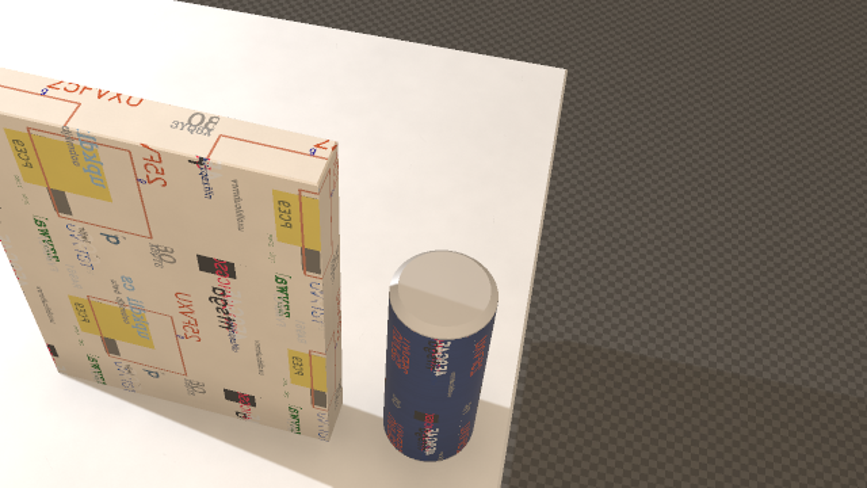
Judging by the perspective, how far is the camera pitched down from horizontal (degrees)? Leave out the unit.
51
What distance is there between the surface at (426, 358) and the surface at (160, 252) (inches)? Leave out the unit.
5.3
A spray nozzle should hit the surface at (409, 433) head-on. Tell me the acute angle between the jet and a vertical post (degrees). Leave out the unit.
90
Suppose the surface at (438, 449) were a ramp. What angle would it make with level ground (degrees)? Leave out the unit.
90
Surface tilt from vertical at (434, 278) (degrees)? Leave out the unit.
90
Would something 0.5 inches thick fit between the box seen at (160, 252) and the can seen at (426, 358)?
Yep.
